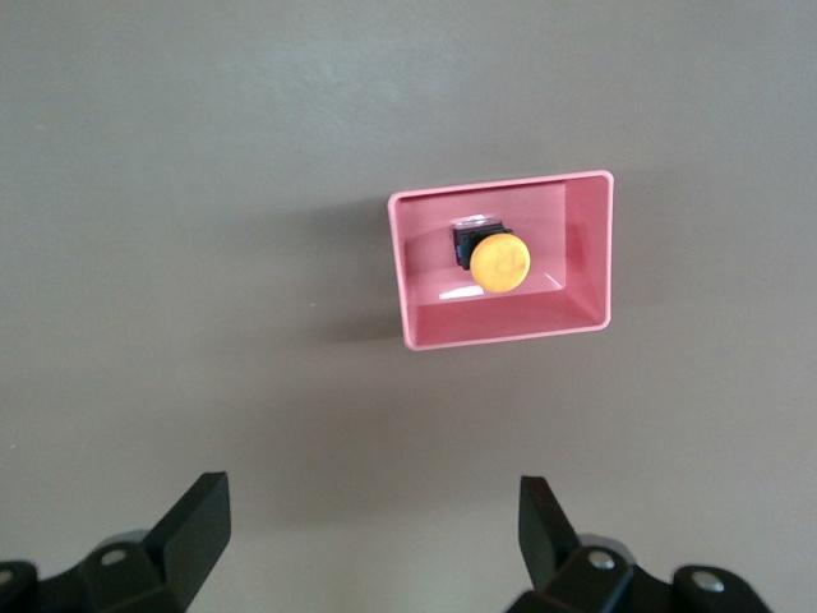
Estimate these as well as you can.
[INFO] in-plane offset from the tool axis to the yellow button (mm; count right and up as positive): 69, 73
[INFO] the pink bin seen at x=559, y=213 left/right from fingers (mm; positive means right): 129
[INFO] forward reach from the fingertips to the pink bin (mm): 235
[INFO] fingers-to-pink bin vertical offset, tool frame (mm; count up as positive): 107
